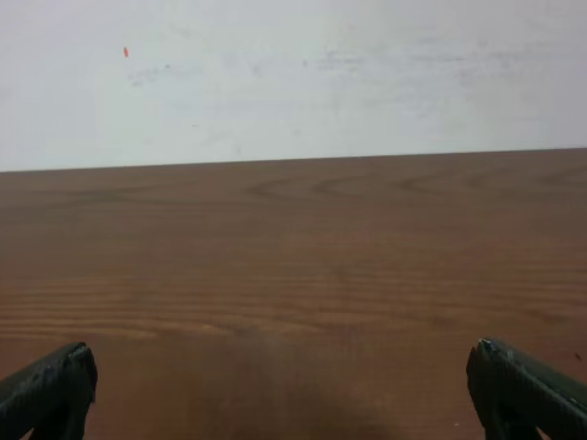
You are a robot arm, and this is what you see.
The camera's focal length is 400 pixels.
Please tell me the depth of the spot at pixel (144, 188) as seen from the camera. (in centimetres) Answer in a sentence. Its depth is about 54.6 cm.
Is the spot at pixel (432, 372) in excess of 10 cm from the lens? yes
Along the viewing direction, how far away is the spot at pixel (246, 82) in centimetres? Answer in a sentence. It's 56.0 cm away.
Depth comparison between the spot at pixel (100, 72) and the spot at pixel (533, 342): which is farther? Answer in a sentence. The spot at pixel (100, 72) is deeper.
In this picture, how far from the camera is the spot at pixel (423, 77) in centimetres? Answer in a sentence. The camera is 56.2 cm from the spot at pixel (423, 77).
